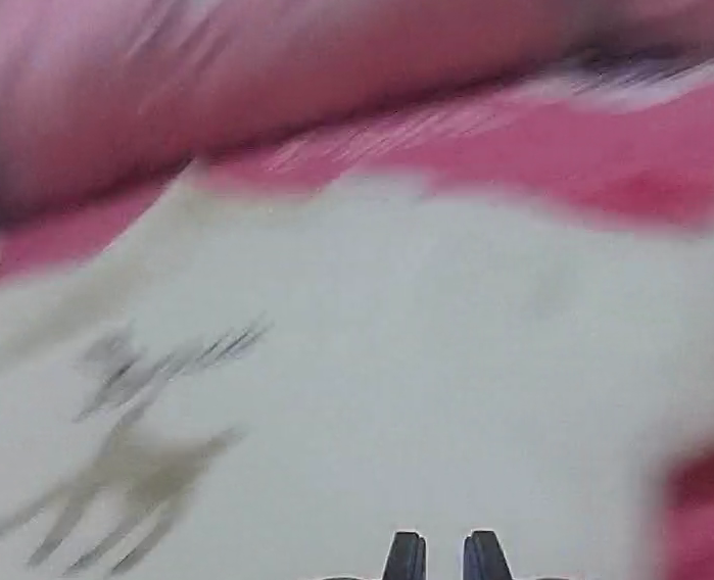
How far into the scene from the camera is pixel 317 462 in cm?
25.9

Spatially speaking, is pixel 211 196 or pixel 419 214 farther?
pixel 211 196

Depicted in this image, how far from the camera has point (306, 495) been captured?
24.4 centimetres

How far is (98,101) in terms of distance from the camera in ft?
2.071

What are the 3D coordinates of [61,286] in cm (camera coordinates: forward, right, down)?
(47.3, -19.2, -0.6)

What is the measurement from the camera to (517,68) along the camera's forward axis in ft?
2.246

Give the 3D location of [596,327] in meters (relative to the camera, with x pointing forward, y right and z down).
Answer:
(0.277, 0.089, 0.013)

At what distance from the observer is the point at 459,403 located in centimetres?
26.4

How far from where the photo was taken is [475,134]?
564mm

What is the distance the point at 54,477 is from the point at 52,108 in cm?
43.8

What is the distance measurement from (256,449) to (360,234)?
0.173 meters

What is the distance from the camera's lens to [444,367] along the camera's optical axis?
0.285 meters

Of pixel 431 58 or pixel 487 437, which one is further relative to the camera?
pixel 431 58

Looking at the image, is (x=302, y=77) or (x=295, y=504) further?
(x=302, y=77)

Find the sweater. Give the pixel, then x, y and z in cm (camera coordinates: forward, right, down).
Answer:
(319, 373), at (30.6, -1.5, 3.3)

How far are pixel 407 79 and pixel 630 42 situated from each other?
22.2cm

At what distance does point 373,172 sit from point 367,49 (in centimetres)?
15.2

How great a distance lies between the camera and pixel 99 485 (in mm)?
279
